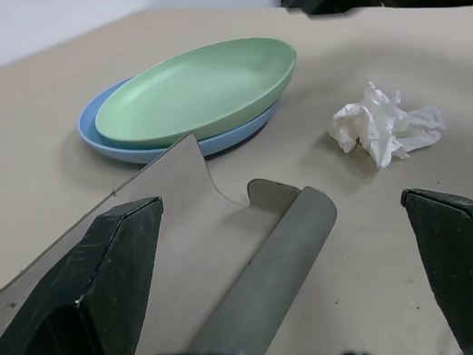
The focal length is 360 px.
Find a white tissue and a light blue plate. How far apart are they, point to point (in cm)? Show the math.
White tissue: at (389, 132), depth: about 24.1 cm
Light blue plate: at (221, 142), depth: about 26.8 cm
Difference across the image: about 11.4 cm
Depth difference = 26.8 - 24.1 = 2.7 cm
Straight-line distance = sqrt(difference across the image^2 + depth difference^2) = sqrt(11.4^2 + 2.7^2) = 11.7 cm
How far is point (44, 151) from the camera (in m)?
0.335
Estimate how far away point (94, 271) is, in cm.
6.3
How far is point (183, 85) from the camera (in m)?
0.401
